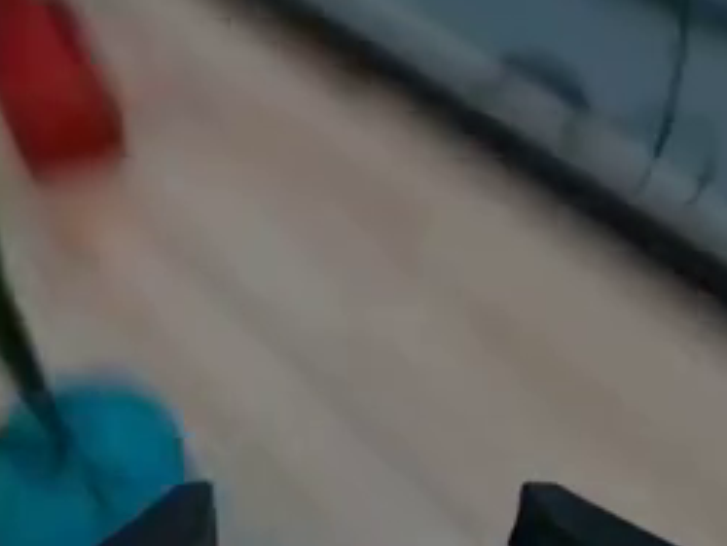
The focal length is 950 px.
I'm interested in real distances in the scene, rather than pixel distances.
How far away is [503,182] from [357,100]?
87mm

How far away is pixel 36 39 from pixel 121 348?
148 millimetres

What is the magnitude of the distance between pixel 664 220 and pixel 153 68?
0.883 feet

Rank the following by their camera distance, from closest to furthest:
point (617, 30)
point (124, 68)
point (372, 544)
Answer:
point (372, 544) → point (124, 68) → point (617, 30)

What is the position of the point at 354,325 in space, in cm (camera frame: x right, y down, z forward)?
(-0.4, 2.2, 38.9)

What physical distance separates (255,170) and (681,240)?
0.619 feet

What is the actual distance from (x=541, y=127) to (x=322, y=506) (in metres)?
0.188

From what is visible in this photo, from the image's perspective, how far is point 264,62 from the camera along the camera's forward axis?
19.35 inches

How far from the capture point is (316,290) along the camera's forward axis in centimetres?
40.1

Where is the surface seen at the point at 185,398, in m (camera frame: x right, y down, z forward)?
(-0.072, 0.051, 0.377)

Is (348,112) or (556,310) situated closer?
(556,310)

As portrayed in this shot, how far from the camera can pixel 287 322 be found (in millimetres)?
393

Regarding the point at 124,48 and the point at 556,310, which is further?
the point at 124,48

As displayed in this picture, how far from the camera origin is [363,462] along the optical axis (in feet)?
1.152

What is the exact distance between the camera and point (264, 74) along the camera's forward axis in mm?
486

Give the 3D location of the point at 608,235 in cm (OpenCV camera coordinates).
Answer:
(9.9, -1.5, 40.0)

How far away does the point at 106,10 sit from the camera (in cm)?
53.4

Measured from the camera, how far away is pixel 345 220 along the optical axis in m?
0.423

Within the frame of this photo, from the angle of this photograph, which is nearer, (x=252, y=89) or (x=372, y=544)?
(x=372, y=544)

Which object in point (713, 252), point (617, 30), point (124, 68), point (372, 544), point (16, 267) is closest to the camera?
point (372, 544)

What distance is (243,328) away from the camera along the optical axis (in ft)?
1.294

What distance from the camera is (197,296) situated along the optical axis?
40.7cm

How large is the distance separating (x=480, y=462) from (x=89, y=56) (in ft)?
0.867
